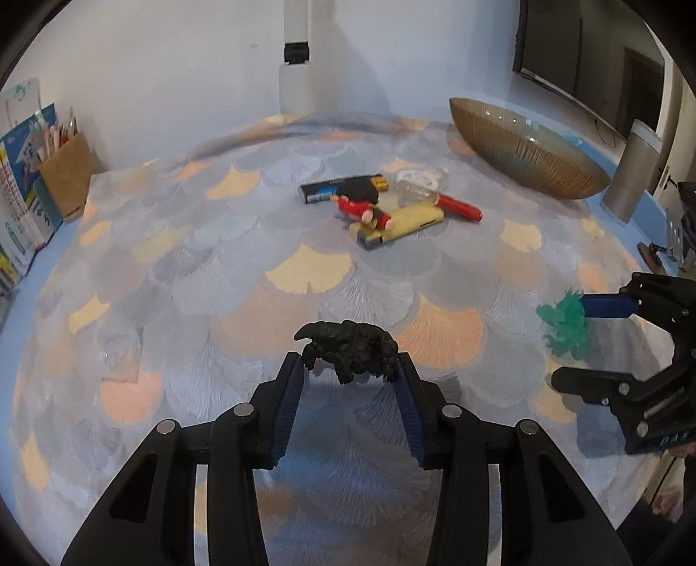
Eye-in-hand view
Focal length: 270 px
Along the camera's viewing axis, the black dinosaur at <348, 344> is 10.9 centimeters out.
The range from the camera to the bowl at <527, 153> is 20.3 centimeters.
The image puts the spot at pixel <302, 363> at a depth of 11.1 centimeters.
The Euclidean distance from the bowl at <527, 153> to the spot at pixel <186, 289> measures 33.2 centimeters.
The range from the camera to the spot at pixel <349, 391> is 12.2 centimeters.
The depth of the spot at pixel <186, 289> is 15.8 centimeters.
